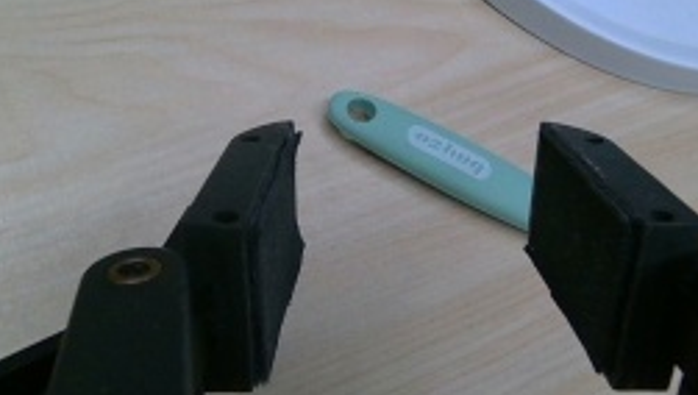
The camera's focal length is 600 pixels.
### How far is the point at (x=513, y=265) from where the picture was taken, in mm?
157 mm

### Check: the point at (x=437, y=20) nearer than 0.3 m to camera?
yes

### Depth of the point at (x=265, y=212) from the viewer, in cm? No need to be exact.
8 cm

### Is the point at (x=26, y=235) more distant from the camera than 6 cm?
yes

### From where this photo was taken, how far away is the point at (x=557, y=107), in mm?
185 mm

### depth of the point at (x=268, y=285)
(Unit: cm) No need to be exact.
8 cm

